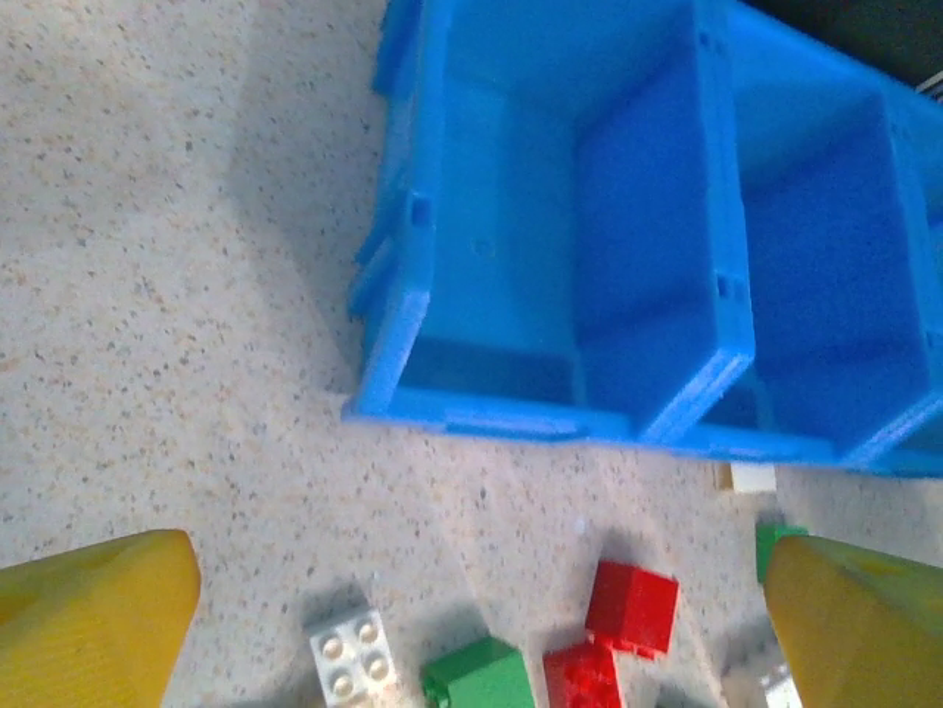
Q1. So if the arm pushes the gripper 5.5 inches forward, do the fingertips end up past the green lego @ (482, 674) or not? Write 1 for yes and 0 for no.
A1. 1

Q2. which way should the gripper go, right or left, to line up with the small white brick @ (348, 645)?
A2. left

Q3. Given the location of the green lego @ (482, 674), what camera-frame translation (left/right, up/down, forward/back) would bring the small white brick @ (348, 645) to it? No need to be exact.
A3. right 2 inches, down 1 inch, forward 0 inches

